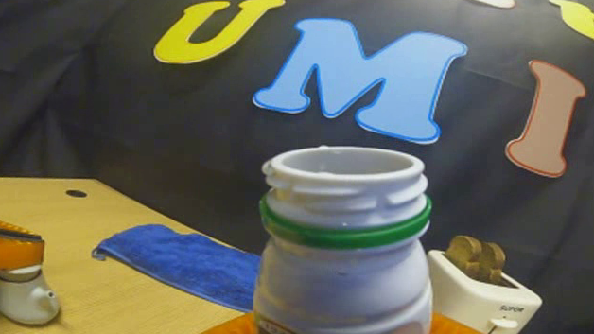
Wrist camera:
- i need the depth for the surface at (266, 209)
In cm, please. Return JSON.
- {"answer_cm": 8.0}
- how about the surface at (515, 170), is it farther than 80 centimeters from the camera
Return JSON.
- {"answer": false}
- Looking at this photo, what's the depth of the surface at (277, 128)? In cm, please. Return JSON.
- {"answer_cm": 52.7}
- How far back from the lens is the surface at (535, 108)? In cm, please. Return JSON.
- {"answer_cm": 40.1}
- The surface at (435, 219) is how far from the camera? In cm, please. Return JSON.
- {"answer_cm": 44.8}
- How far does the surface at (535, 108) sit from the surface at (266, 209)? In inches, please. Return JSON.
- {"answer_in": 23.7}
